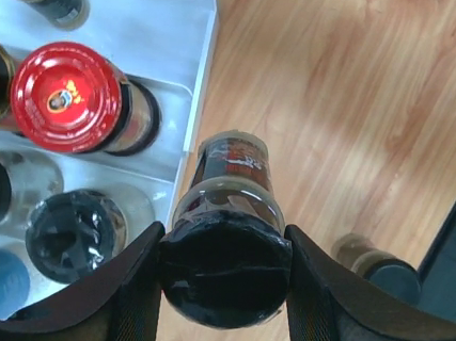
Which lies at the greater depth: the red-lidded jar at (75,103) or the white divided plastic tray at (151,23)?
white divided plastic tray
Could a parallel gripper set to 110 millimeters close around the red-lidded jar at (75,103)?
yes
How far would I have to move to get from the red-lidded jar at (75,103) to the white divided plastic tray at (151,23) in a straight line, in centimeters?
16.6
